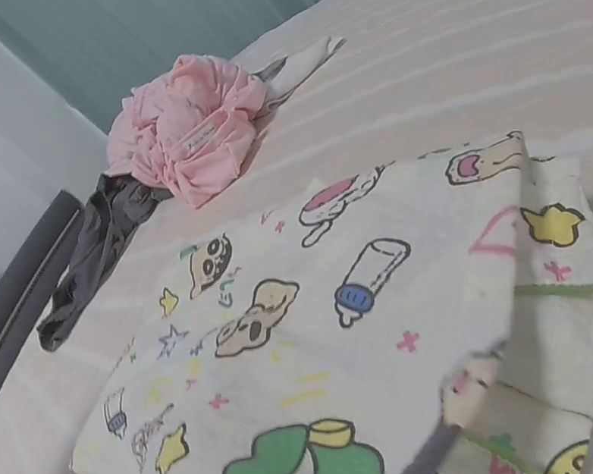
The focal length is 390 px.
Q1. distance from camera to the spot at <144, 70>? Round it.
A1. 201 centimeters

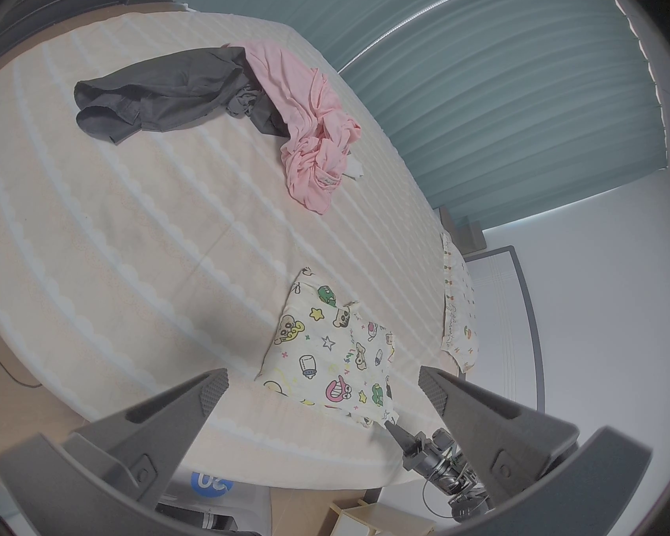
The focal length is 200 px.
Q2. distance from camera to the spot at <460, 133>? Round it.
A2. 112 centimeters

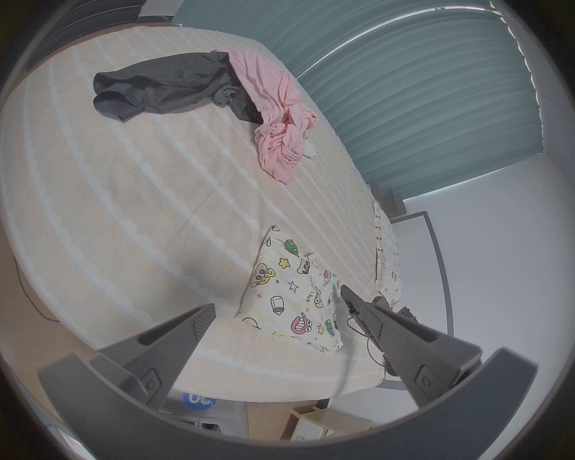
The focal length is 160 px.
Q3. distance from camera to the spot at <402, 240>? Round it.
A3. 123 centimeters

